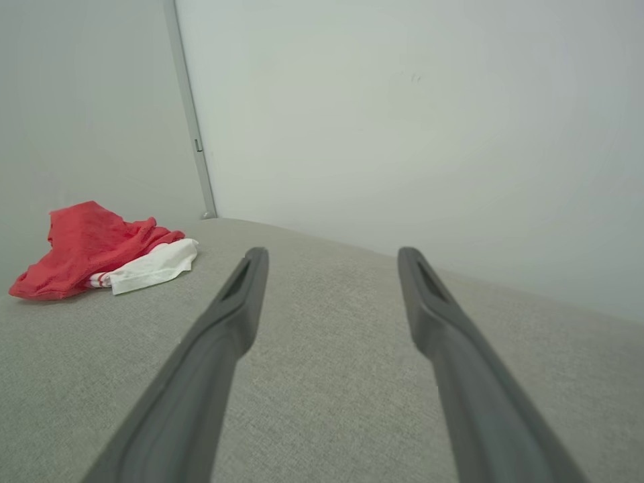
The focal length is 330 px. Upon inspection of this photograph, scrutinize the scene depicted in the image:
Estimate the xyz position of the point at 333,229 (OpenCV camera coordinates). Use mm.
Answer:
(27, -29, 778)

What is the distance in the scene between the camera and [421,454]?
209 mm

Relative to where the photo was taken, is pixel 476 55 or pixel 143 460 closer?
pixel 143 460

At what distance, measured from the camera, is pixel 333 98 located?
65.4cm

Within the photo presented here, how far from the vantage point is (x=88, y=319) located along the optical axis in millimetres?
366

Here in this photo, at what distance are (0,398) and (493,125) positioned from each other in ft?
2.246

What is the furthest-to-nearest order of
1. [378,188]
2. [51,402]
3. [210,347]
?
[378,188] > [51,402] > [210,347]

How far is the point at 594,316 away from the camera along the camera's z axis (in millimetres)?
342

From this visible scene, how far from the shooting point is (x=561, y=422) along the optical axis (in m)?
0.221

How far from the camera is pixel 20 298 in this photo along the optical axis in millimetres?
433

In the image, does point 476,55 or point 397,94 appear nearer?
point 476,55

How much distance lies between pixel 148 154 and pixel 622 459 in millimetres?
990

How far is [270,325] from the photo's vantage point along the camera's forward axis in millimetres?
336

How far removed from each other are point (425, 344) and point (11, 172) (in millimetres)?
879

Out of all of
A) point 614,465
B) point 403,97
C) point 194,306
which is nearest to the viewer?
point 614,465

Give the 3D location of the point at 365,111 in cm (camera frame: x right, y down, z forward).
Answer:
(8.4, -25.3, 62.4)

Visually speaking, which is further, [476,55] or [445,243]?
[445,243]

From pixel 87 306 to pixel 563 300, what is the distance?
701mm

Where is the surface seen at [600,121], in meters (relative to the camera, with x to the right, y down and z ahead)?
(0.382, -0.165, 0.422)

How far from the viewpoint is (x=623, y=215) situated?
44.2cm

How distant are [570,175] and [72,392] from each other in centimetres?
65.4

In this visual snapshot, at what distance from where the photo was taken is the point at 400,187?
63.5 cm

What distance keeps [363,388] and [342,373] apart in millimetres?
22
